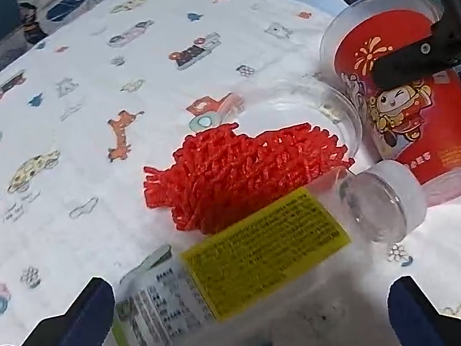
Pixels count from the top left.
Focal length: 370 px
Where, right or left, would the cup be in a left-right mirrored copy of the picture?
left
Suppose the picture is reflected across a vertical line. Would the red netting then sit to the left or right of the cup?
right
